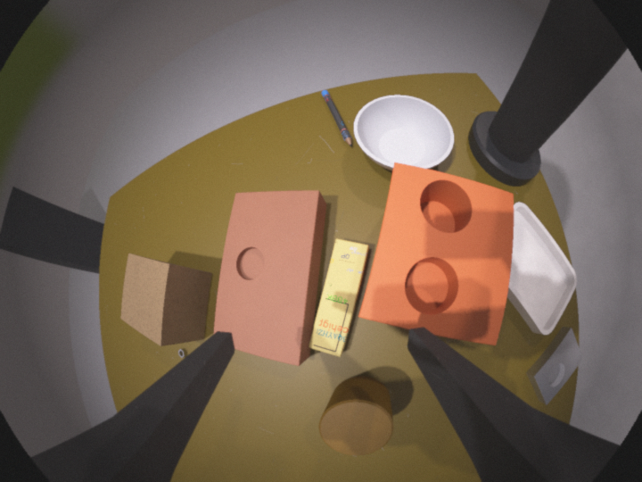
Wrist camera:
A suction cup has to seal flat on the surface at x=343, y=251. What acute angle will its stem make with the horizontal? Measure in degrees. 90
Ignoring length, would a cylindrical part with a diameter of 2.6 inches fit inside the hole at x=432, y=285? no
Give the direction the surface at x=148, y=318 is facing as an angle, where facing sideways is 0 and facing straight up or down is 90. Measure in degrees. 90
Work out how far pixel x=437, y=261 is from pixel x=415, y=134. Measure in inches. 5.9
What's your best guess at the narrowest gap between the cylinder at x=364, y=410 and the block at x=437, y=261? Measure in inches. 2.2
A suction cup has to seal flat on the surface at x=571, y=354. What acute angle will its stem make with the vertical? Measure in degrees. 0
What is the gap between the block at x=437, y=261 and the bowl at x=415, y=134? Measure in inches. 0.7
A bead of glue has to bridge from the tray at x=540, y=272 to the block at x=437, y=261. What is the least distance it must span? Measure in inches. 0.2
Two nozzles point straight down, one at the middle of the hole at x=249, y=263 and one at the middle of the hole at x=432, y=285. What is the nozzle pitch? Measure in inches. 5.2
